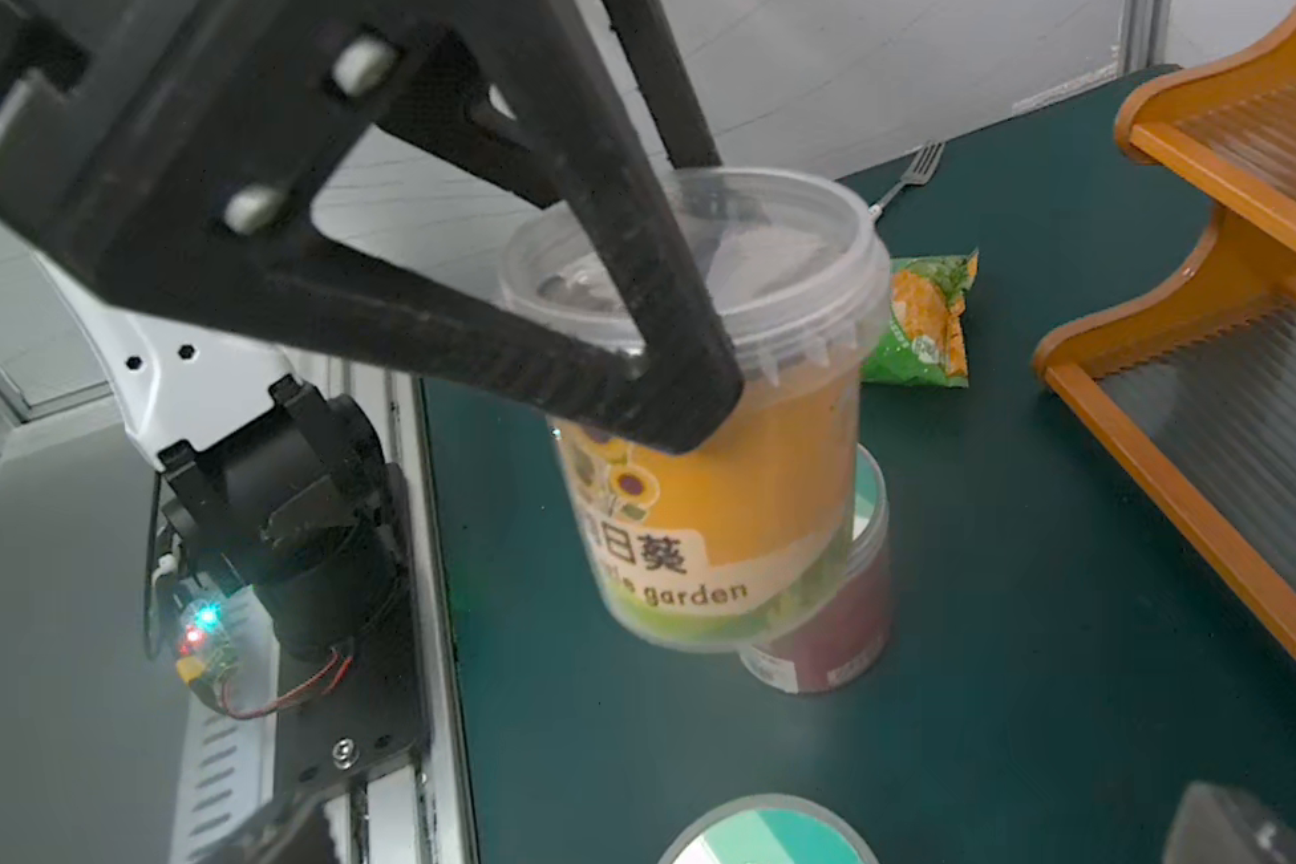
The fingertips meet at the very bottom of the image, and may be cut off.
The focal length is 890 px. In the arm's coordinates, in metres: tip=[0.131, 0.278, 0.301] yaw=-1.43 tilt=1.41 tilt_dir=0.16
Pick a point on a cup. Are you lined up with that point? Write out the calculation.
Cup: at (713, 530)
Going straight down, the gripper lands: below the picture
Error right in the picture ≈ -0.008 m
Error up in the picture ≈ 0.061 m
Picture right, in the arm's axes = (cos(yaw), sin(yaw)) = (cos(-1.43), sin(-1.43)) = (0.140, -0.990)
Picture up, in the arm's axes = (-sin(yaw), cos(yaw)) = (0.990, 0.140)
Move = error right * picture right + error up * picture up = -0.008 * (0.140, -0.990) + 0.061 * (0.990, 0.140) = (0.059, 0.016) m
New position = tip + move = (0.131, 0.278) + (0.059, 0.016) = (0.190, 0.294) m
Distance to move = sqrt(0.059^2 + 0.016^2) = 0.061 m
Lined up (within 0.02 m)? 0.061 >= 0.02, so no
